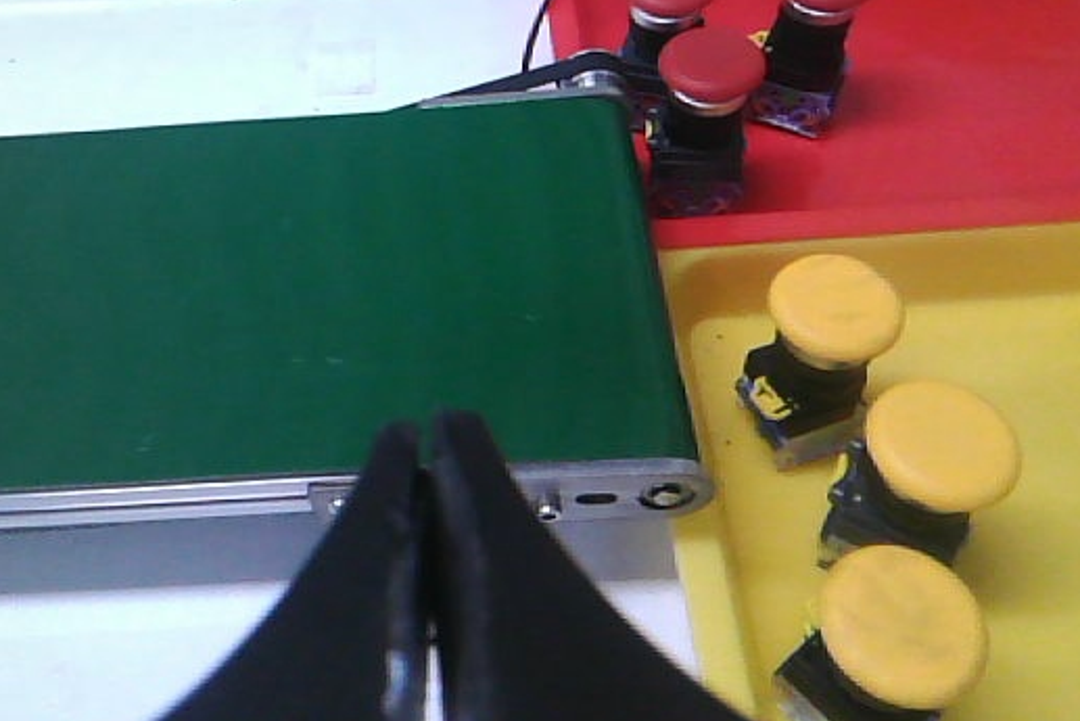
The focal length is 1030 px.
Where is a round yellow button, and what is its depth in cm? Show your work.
Pixel: (901, 619)
Edges: (849, 678), (954, 573)
Span in pixels = √((954 − 849)² + (678 − 573)²) = 148 px
Physical span ≈ 3.7 cm
Depth = focal length × physical span ÷ span in pixels = 1030 × 3.7 ÷ 148 = 25.8 cm
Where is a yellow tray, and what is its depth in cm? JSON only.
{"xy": [999, 299], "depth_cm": 39.0}
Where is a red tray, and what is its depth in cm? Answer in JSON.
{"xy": [961, 128], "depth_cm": 44.8}
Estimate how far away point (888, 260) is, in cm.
38.2
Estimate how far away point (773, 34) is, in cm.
43.1
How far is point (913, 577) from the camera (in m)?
0.255
